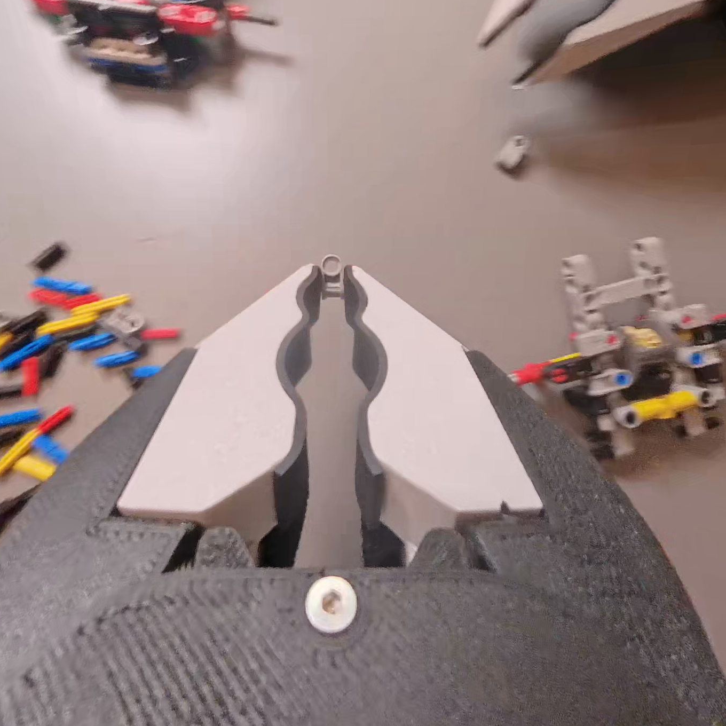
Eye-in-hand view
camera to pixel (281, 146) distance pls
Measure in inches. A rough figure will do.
It's roughly 8 in from the lens.
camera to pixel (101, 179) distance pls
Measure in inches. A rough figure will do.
It's roughly 7 in from the lens.
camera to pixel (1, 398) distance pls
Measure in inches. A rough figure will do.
It's roughly 7 in from the lens.
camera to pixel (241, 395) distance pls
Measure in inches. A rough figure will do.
It's roughly 3 in from the lens.
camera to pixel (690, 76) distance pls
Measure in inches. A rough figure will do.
It's roughly 9 in from the lens.
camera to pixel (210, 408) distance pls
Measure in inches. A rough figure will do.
It's roughly 3 in from the lens.
